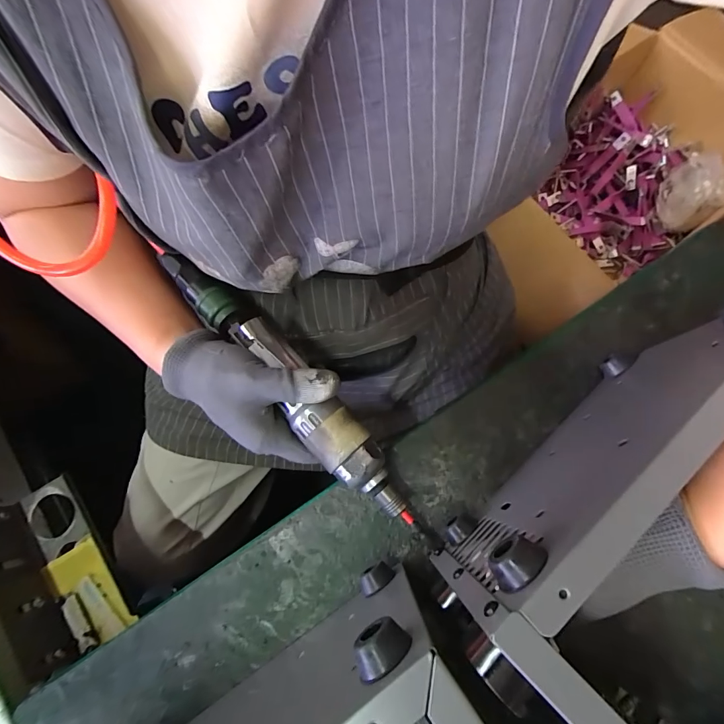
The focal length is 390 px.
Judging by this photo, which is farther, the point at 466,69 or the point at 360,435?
the point at 360,435

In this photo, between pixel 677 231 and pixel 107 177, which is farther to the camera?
pixel 677 231

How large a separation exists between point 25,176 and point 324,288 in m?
0.213

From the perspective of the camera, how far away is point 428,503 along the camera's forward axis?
294mm

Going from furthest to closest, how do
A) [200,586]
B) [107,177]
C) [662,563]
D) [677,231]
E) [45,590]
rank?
1. [677,231]
2. [45,590]
3. [200,586]
4. [107,177]
5. [662,563]

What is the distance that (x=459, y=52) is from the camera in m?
0.164

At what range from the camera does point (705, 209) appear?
639 mm

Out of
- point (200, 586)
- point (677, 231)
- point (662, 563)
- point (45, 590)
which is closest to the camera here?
point (662, 563)

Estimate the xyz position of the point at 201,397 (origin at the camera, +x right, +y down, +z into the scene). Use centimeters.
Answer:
(-11.4, 2.7, 28.0)

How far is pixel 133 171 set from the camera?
0.223 metres

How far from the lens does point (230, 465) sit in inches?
19.19

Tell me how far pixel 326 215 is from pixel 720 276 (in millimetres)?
353

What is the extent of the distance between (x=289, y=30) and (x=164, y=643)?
0.368 m

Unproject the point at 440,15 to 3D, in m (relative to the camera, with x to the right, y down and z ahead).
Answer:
(0.031, -0.131, 0.156)

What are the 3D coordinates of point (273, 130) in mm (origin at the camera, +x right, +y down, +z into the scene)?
(-37, -97, 173)

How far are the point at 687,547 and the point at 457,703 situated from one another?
0.118 m

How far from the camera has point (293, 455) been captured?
29.0 centimetres

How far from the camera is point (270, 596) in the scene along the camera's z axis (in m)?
0.279

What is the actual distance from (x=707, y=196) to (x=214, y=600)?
857 mm

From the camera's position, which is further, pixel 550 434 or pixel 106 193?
pixel 550 434

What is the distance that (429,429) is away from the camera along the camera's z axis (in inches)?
12.28

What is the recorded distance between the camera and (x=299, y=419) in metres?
0.278

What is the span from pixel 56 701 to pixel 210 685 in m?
0.103
